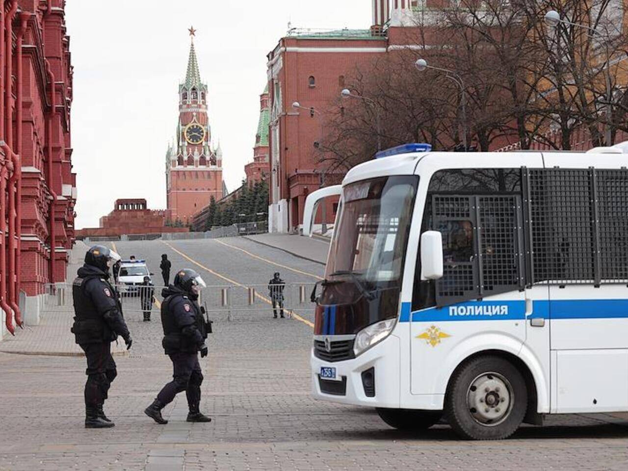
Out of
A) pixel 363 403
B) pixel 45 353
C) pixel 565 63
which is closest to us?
pixel 363 403

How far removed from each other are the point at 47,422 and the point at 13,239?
22.9m

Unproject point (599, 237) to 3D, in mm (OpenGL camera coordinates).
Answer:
(2896, -22, -13688)

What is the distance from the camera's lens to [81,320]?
14164 mm

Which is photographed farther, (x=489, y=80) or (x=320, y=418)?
(x=489, y=80)

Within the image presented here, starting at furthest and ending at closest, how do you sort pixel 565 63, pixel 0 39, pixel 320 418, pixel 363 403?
pixel 565 63, pixel 0 39, pixel 320 418, pixel 363 403

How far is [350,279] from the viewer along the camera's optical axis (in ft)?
44.6

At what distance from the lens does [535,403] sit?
13.3 m

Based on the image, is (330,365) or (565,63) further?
(565,63)

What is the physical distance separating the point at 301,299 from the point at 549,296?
104ft

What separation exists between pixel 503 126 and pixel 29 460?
5000 cm

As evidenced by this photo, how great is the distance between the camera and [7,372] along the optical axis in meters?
24.6

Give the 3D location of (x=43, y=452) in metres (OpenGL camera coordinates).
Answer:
(-2.43, -1.95, -12.13)

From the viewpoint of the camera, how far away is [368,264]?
1351 cm

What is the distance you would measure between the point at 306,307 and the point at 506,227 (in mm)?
32017

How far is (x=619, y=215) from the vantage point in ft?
45.3

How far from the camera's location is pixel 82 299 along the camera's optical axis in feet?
46.5

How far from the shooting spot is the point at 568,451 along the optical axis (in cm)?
1216

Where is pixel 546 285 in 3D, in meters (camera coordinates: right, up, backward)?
(2.32, -0.50, -13.47)

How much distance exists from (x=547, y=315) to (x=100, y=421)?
4.84 m

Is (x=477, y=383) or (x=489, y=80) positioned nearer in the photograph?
(x=477, y=383)

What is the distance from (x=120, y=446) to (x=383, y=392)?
2.55m

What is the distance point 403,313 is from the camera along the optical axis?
13.1 metres
